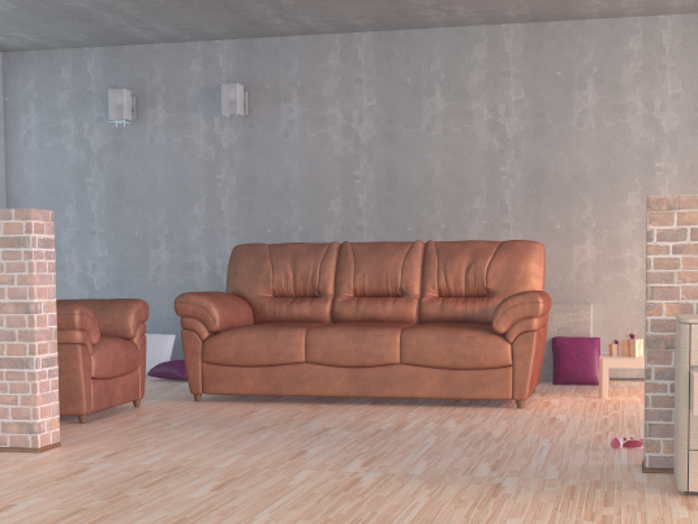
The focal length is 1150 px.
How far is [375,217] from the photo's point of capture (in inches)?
330

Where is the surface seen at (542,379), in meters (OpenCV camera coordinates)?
(1.33, 0.81, 7.93)

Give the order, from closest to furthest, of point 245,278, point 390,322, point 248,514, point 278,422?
1. point 248,514
2. point 278,422
3. point 390,322
4. point 245,278

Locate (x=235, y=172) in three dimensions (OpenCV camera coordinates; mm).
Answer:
(-843, -655, 8629)

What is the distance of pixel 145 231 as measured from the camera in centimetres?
880

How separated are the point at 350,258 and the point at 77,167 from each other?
268cm

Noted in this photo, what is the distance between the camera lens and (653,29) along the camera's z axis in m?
7.94

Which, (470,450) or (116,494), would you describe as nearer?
(116,494)

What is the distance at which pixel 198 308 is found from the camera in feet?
22.4

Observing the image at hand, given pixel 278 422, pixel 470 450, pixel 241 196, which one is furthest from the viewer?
pixel 241 196

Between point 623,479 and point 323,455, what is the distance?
4.19 feet

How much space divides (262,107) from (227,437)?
147 inches

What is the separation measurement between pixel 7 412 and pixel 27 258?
0.68 m

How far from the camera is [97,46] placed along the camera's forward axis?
886 cm

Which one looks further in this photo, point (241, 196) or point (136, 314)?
point (241, 196)

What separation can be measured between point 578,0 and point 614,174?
122cm

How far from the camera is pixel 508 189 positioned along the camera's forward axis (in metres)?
8.16

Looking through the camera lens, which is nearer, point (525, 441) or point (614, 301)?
point (525, 441)

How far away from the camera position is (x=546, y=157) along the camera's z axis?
8.10 metres

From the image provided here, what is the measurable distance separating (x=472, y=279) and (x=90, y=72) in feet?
11.7

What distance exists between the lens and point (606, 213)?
8.00 meters

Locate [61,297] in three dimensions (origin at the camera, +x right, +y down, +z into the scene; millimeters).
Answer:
(-2225, 280, 8958)

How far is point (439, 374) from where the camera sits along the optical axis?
6508 mm
